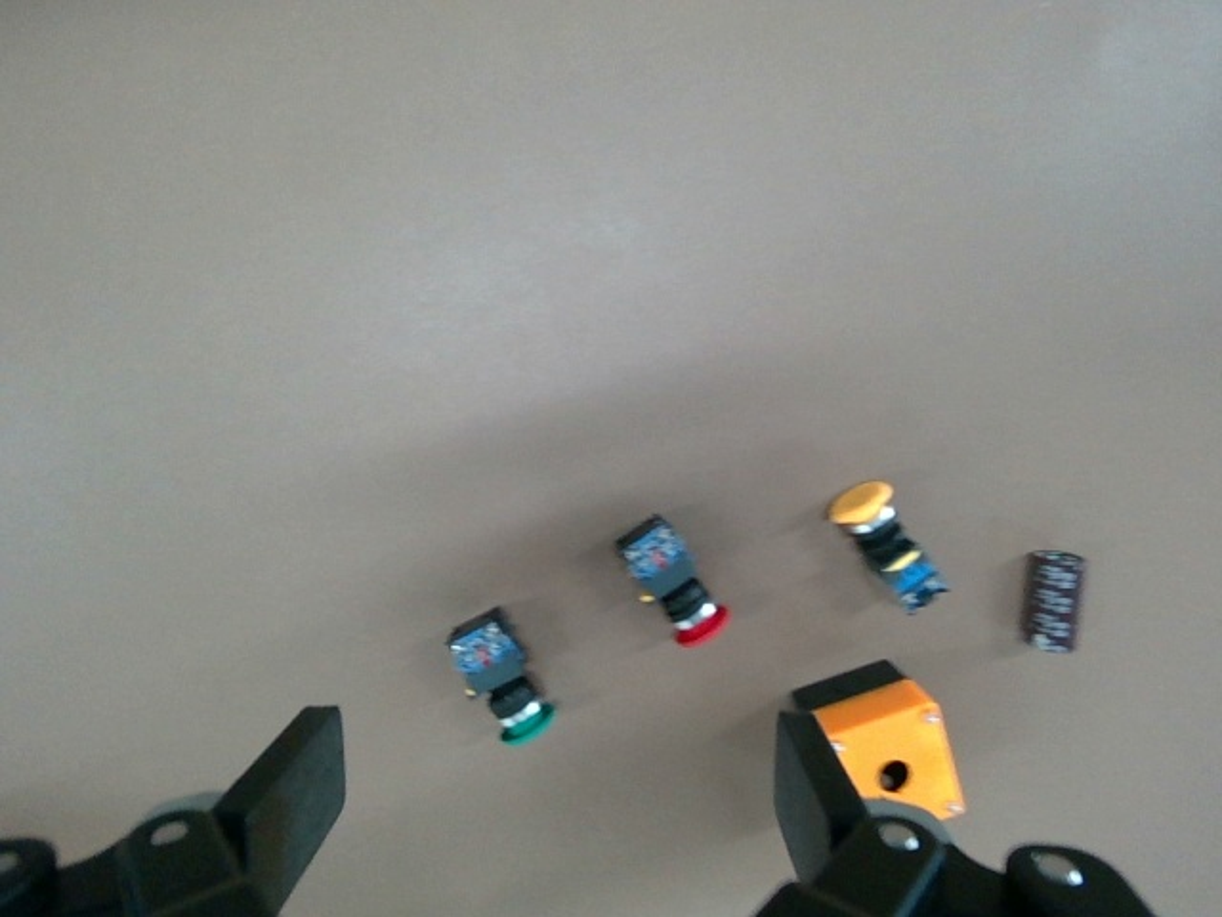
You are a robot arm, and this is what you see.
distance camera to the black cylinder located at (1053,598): 476 mm
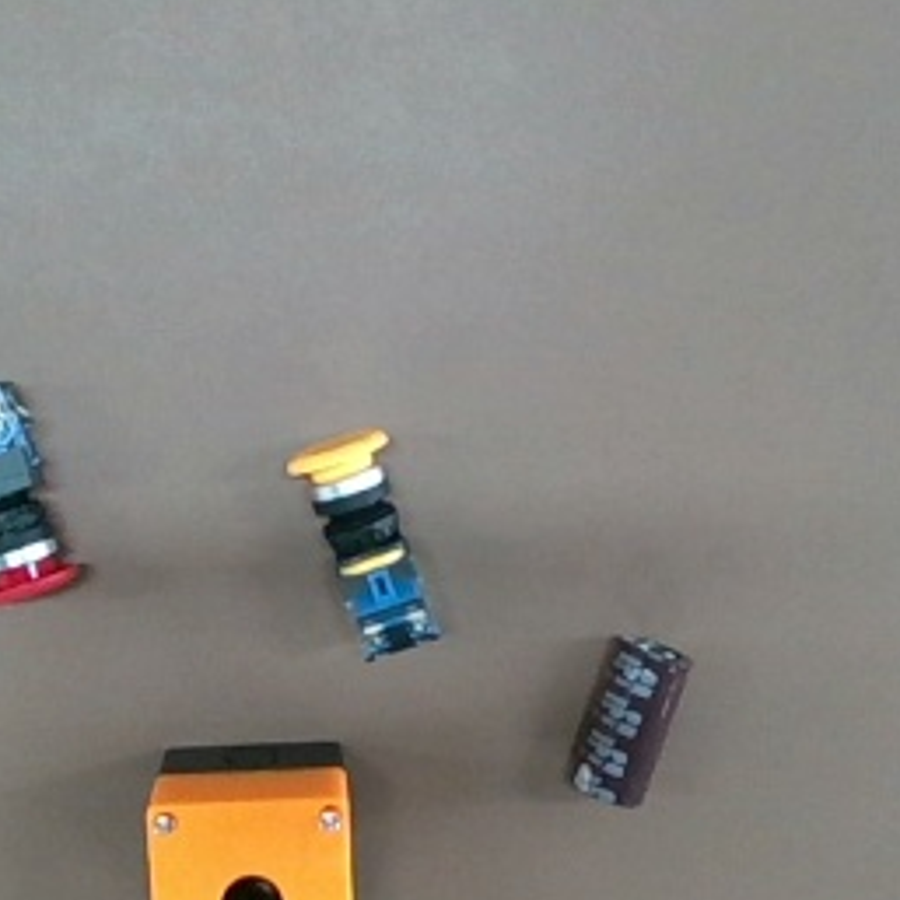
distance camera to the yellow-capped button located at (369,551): 497 mm
